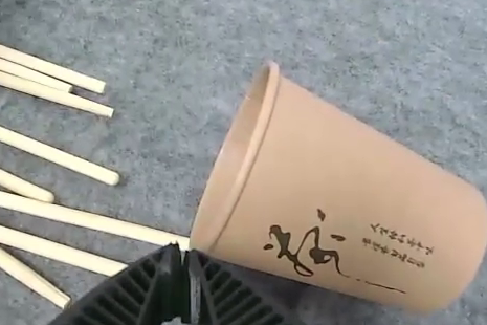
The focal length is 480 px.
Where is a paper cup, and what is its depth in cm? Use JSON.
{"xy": [342, 206], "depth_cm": 12.7}
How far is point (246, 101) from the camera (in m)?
0.17
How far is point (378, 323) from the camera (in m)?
0.16
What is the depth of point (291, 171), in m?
0.12
